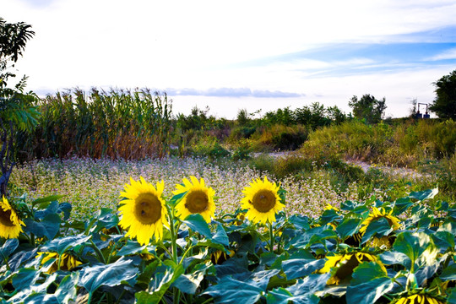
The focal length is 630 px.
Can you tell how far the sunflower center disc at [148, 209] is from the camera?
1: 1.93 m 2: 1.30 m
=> 1
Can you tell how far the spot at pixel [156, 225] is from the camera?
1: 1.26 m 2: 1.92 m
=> 2
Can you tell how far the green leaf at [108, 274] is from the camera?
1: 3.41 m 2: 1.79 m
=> 2
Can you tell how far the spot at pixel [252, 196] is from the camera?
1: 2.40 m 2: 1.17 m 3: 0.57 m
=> 1
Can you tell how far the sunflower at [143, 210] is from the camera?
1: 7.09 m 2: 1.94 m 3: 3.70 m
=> 2
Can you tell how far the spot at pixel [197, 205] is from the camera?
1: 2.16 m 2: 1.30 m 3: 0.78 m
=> 1
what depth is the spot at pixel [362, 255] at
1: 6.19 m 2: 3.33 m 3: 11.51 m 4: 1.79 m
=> 4
